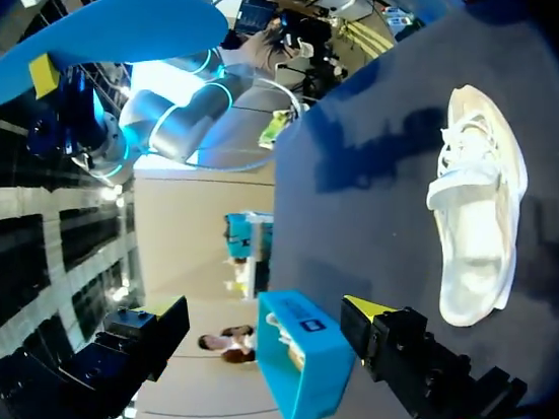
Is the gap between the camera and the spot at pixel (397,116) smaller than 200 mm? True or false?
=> False.
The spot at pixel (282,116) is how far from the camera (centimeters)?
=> 170.7 cm.
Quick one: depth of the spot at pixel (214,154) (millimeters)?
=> 2022 mm.
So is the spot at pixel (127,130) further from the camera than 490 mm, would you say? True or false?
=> False.
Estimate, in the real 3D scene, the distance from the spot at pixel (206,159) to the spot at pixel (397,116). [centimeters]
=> 193.5 cm.
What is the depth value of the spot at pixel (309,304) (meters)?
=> 0.599 m.
